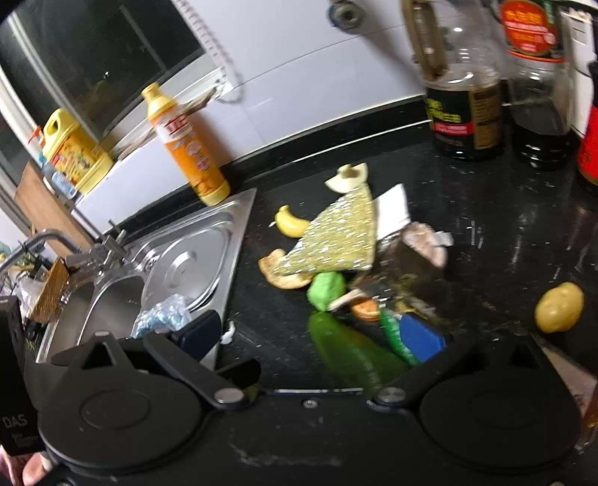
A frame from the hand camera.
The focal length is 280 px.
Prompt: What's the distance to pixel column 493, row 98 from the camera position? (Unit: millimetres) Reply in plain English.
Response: From where the picture was taken, pixel column 493, row 98 is about 221 mm away.

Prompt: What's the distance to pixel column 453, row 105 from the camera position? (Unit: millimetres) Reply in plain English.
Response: From where the picture was taken, pixel column 453, row 105 is about 243 mm away.

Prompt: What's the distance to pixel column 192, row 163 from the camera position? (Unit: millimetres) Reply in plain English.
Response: From where the picture was taken, pixel column 192, row 163 is about 413 mm away.

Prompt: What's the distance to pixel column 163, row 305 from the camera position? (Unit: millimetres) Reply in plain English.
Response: From where the picture was taken, pixel column 163, row 305 is about 358 mm away.

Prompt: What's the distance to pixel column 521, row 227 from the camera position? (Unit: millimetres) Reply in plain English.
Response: From where the picture was taken, pixel column 521, row 227 is about 211 mm away.

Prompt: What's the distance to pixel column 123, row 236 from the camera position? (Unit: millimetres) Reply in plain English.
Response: From where the picture was taken, pixel column 123, row 236 is about 544 mm away.

